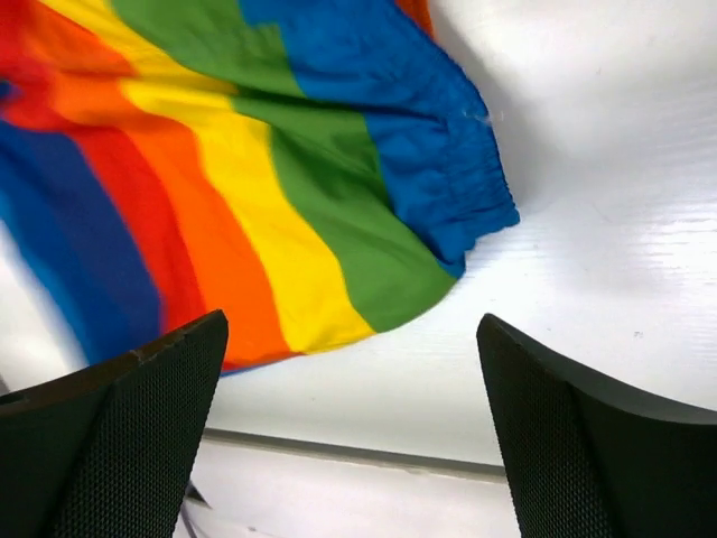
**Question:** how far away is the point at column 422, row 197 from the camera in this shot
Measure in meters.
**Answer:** Roughly 0.229m.

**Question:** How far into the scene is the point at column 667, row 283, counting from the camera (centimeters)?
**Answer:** Approximately 22.8cm.

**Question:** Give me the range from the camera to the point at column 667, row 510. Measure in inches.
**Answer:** That's 2.3in.

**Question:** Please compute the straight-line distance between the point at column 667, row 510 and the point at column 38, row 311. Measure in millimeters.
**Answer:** Approximately 606mm.

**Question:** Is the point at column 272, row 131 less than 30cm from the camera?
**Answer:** Yes.

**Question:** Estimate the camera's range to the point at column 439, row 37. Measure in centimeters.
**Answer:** It's roughly 21.9cm from the lens.

